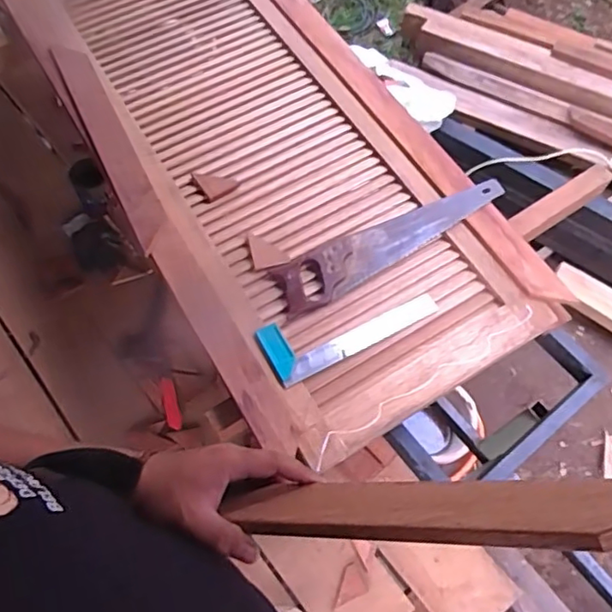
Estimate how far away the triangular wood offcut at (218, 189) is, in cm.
114.5
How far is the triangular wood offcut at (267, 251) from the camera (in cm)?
108.7
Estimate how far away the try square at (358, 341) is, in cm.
100.2
